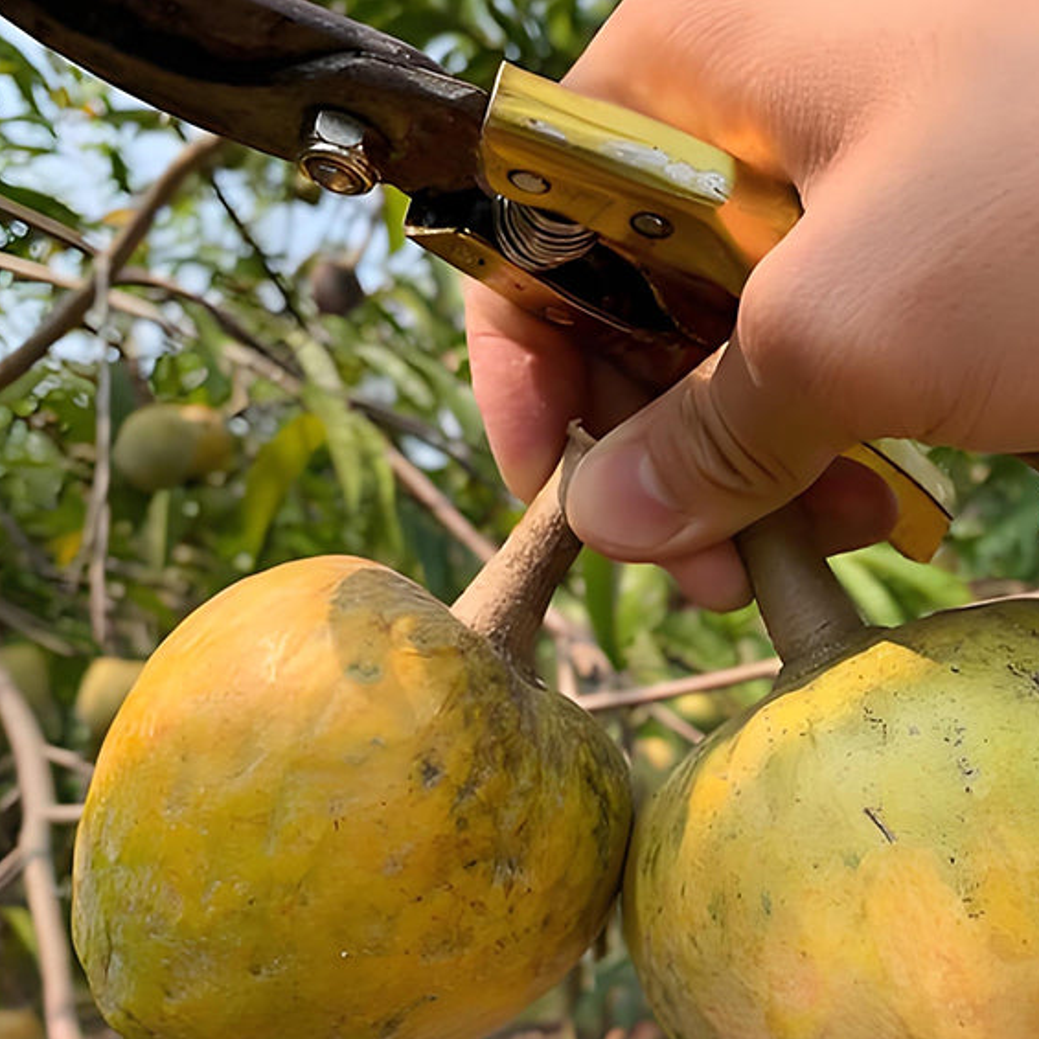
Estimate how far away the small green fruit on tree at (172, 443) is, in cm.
61.0
